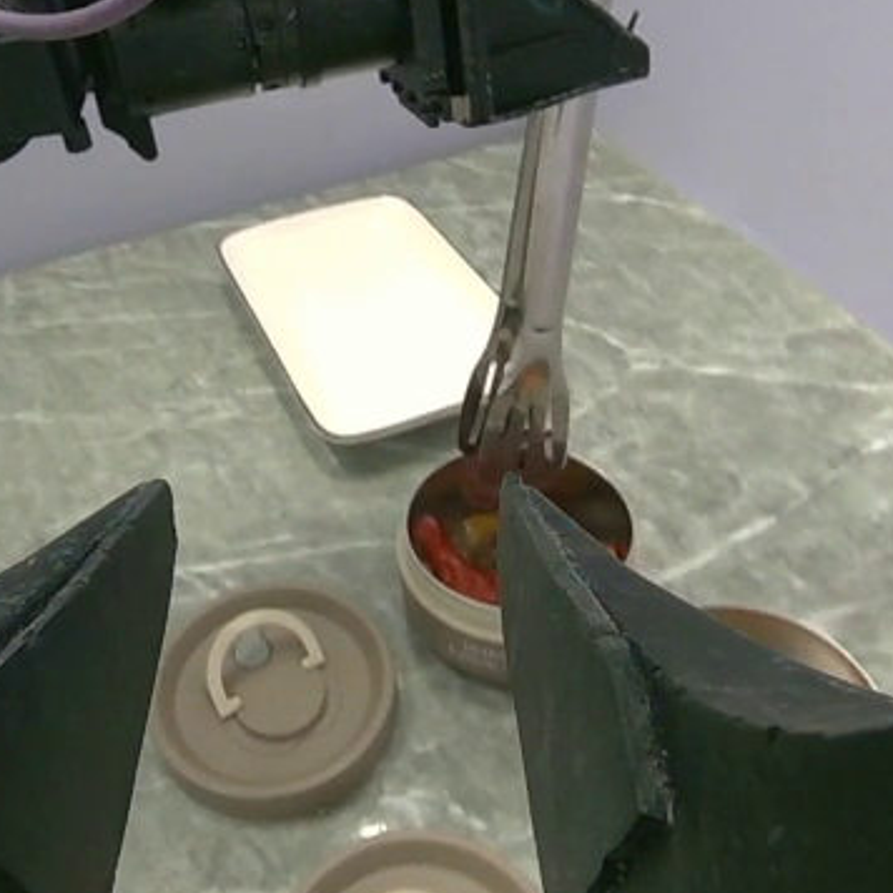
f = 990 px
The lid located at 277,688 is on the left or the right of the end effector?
left
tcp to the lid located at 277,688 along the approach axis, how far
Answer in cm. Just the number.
10
